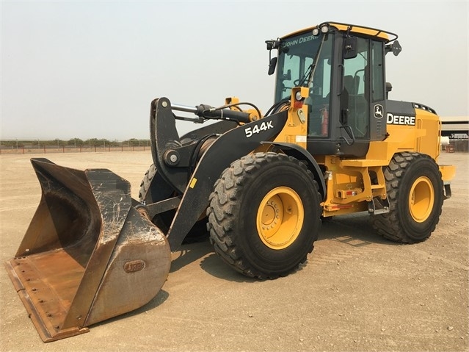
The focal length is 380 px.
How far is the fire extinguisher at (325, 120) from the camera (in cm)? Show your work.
Edges: (325, 107), (324, 136)
Real size ≈ 38.9 cm
Size in pixels = sqrt((325 - 324)^2 + (136 - 107)^2) = 29 px
Distance = focal length * real size / size in pixels = 380 * 38.9 / 29 = 509.7 cm
